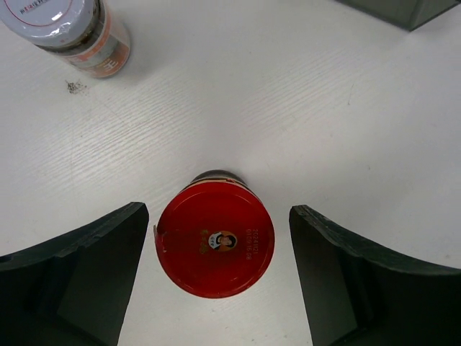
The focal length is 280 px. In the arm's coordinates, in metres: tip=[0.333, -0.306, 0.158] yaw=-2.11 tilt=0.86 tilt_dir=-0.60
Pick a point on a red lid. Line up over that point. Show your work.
Red lid: pixel (215, 241)
Spot straight below the gripper: (216, 209)
Offset right in the picture ≈ -0.001 m
Offset up in the picture ≈ -0.017 m
Picture right, in the arm's axes = (cos(yaw), sin(yaw)) = (cos(-2.11), sin(-2.11)) = (-0.513, -0.858)
Picture up, in the arm's axes = (-sin(yaw), cos(yaw)) = (0.858, -0.513)
Move = offset right · picture right + offset up · picture up = -0.001 · (-0.513, -0.858) + (-0.017) · (0.858, -0.513) = (-0.014, 0.010) m
Target = tip + move = (0.333, -0.306) + (-0.014, 0.010) = (0.319, -0.296) m
Length of the move = √((-0.014)² + 0.010²) = 0.017 m
Lined up to begin with (within 0.02 m)? 0.017 < 0.02, so yes
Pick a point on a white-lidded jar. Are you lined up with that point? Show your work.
White-lidded jar: pixel (79, 30)
Spot straight below the gripper: (216, 209)
Offset right in the picture ≈ -0.091 m
Offset up in the picture ≈ 0.113 m
Picture right, in the arm's axes = (cos(yaw), sin(yaw)) = (cos(-2.11), sin(-2.11)) = (-0.513, -0.858)
Picture up, in the arm's axes = (-sin(yaw), cos(yaw)) = (0.858, -0.513)
Move = offset right · picture right + offset up · picture up = -0.091 · (-0.513, -0.858) + 0.113 · (0.858, -0.513) = (0.144, 0.020) m
Target = tip + move = (0.333, -0.306) + (0.144, 0.020) = (0.477, -0.286) m
Length of the move = √(0.144² + 0.020²) = 0.145 m
Lined up (within 0.02 m)? 0.145 ≥ 0.02, so no
